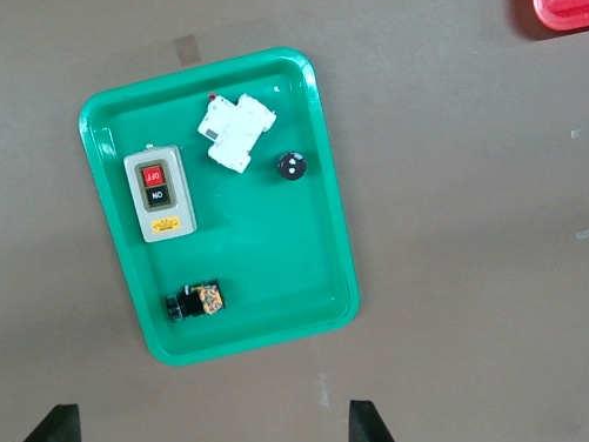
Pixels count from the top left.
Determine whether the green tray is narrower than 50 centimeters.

Yep

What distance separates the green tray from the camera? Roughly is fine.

Approx. 56 centimeters

